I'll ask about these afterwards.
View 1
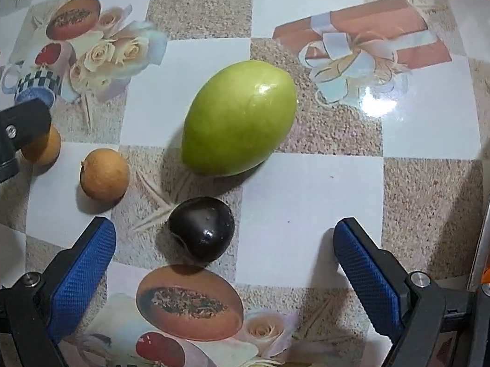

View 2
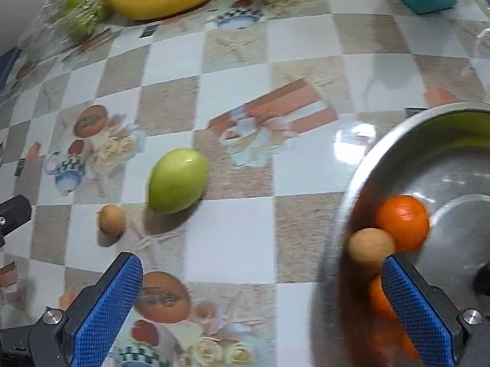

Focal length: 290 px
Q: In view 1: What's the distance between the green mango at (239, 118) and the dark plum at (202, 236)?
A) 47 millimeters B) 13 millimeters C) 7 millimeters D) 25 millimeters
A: A
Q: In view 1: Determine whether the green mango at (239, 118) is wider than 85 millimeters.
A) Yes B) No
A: B
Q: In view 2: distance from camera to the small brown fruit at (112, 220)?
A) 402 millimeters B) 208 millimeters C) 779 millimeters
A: B
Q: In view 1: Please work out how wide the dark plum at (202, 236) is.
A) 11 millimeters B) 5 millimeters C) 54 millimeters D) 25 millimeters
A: D
